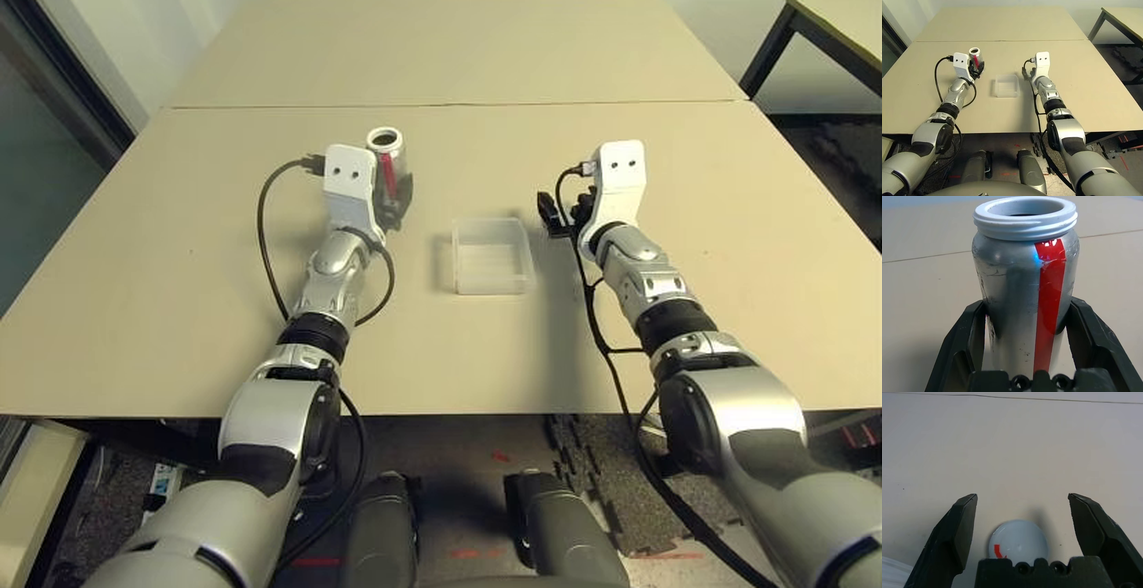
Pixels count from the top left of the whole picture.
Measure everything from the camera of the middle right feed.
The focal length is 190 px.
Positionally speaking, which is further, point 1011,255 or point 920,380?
point 920,380

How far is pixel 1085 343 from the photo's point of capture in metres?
0.08

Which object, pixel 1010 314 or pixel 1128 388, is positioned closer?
pixel 1128 388

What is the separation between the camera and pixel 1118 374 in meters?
0.07

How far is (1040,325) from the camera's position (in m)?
0.10

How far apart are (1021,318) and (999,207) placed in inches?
2.28

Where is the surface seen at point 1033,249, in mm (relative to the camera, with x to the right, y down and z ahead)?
(9, -18, 75)

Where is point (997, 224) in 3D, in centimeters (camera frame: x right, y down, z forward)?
(-0.6, -2.7, 7.2)

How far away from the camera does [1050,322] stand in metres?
0.10

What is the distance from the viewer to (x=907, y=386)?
15.5cm

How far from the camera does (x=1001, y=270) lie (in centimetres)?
8.0

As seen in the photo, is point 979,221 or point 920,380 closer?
point 979,221

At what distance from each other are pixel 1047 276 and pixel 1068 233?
21 mm

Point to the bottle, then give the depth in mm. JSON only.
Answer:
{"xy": [1025, 281], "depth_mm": 80}

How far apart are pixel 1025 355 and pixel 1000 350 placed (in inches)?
0.65

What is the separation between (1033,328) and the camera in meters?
0.10

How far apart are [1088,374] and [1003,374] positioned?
2.8 cm

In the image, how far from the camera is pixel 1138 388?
0.06 metres
